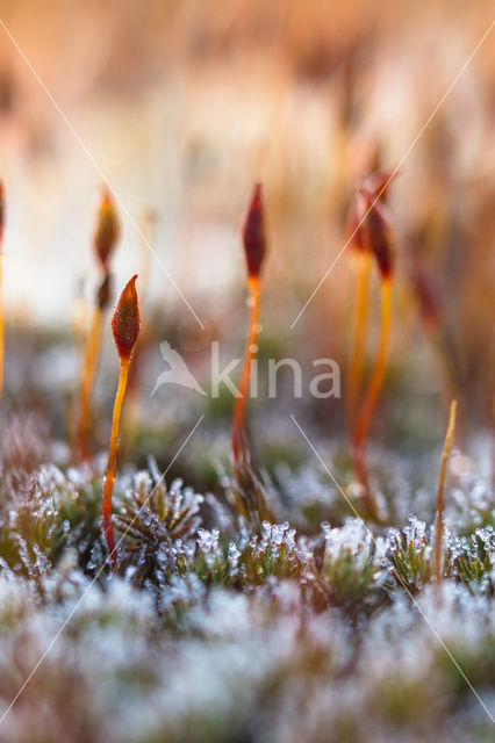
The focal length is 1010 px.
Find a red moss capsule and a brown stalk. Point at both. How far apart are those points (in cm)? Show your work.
Red moss capsule: at (255, 233), depth: about 5.5 cm
Brown stalk: at (126, 347), depth: about 4.9 cm
Gap across the image: about 0.9 cm
Depth gap = 5.5 - 4.9 = 0.6 cm
Total distance = sqrt(gap across the image^2 + depth gap^2) = sqrt(0.9^2 + 0.6^2) = 1.1 cm
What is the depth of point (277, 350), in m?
0.082
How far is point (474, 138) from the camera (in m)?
0.081
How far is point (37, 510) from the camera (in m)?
0.050
